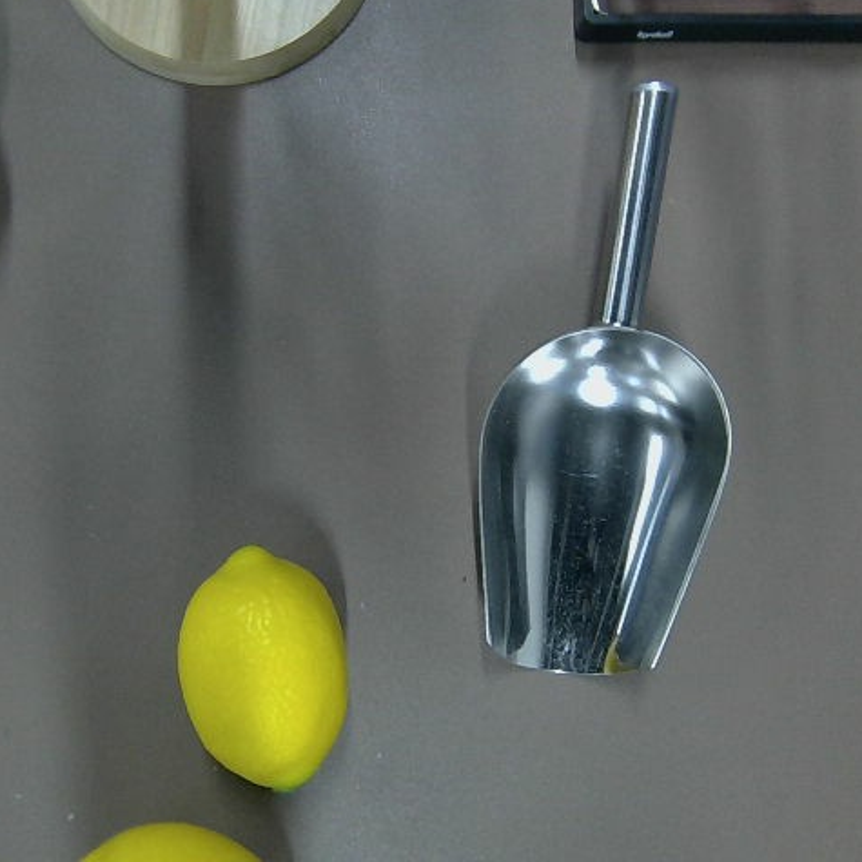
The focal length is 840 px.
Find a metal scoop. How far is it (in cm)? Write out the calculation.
Pixel: (605, 431)
Opposite edges: (509, 377), (710, 377)
Size in pixels = 710 - 509 = 201 px
True size ≈ 7.6 cm
Distance = focal length · true size / size in pixels = 840 · 7.6 / 201 = 31.8 cm
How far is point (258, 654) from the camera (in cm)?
30.4
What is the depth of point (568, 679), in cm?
36.0
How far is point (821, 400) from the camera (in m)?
0.365
